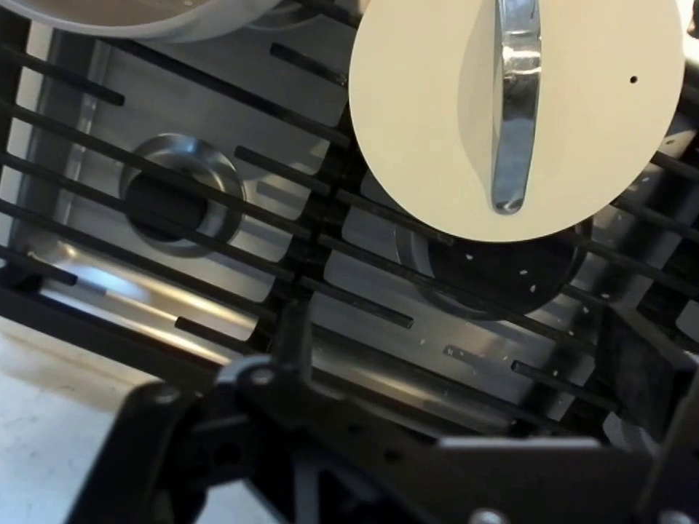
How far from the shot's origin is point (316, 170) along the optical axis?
1.399 feet

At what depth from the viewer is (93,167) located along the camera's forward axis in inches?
17.08

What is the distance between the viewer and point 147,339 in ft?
1.430

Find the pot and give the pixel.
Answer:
(202, 19)

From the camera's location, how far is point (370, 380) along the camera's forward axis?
45.6 centimetres

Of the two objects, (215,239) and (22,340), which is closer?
(215,239)

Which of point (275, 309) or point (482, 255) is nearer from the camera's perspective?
point (482, 255)

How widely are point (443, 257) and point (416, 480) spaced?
332mm

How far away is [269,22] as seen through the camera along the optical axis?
1.275ft

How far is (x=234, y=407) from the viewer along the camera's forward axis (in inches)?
4.41

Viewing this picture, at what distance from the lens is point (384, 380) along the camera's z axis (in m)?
0.457

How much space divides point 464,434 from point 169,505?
0.393 meters

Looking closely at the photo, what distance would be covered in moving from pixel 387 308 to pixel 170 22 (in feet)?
0.874

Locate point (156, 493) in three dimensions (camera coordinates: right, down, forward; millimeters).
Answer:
(-30, 36, 84)

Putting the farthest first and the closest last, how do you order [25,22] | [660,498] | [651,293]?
1. [651,293]
2. [25,22]
3. [660,498]

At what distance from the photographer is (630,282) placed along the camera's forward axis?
41.7cm

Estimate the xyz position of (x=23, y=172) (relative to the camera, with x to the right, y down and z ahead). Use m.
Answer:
(-0.235, -0.065, 0.388)

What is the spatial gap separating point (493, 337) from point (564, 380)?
0.070 m
